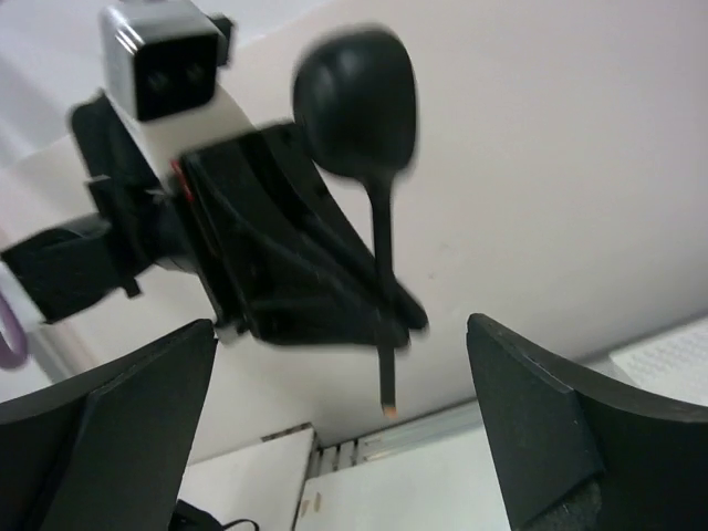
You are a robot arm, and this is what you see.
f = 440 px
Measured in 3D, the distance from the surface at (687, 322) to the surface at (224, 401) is 73.7cm.
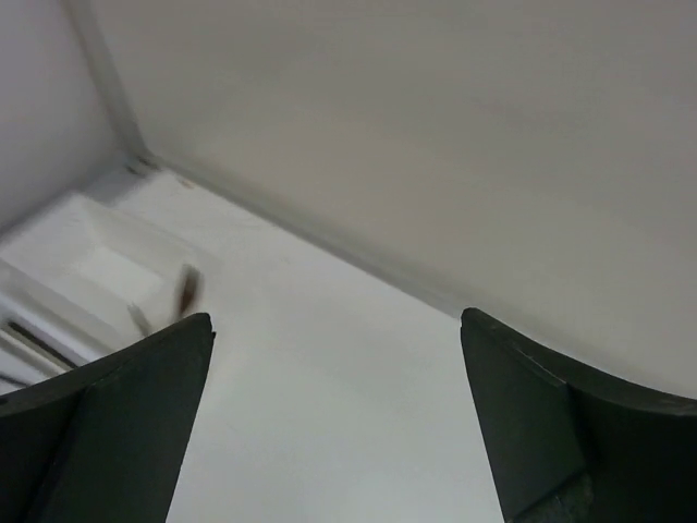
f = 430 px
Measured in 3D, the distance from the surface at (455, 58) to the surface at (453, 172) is 12.0cm.
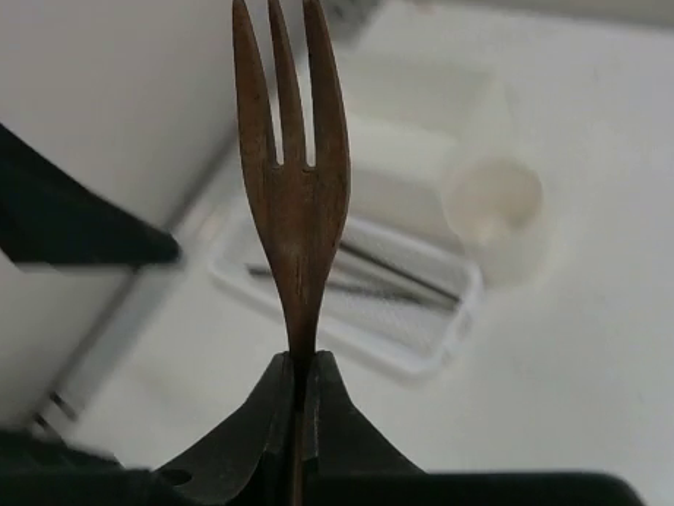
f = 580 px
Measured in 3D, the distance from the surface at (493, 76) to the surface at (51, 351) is 59.1cm.
